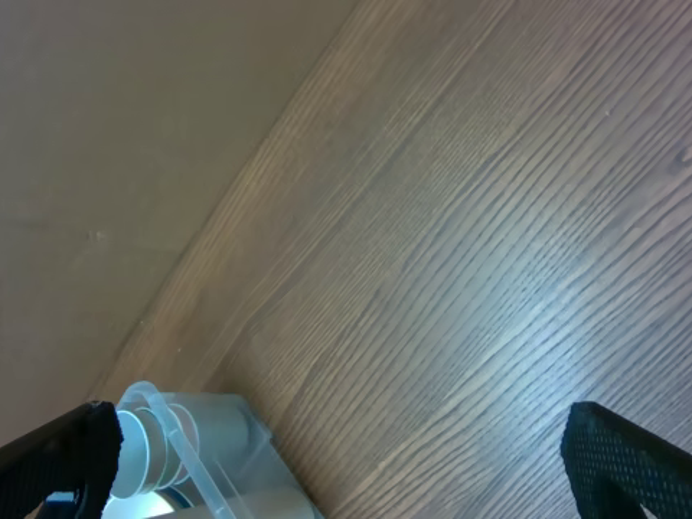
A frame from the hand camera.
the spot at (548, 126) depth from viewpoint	16.3 inches
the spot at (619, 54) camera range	15.4 inches
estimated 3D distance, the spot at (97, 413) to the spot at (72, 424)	0.3 inches
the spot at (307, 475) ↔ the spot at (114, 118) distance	16.3 inches
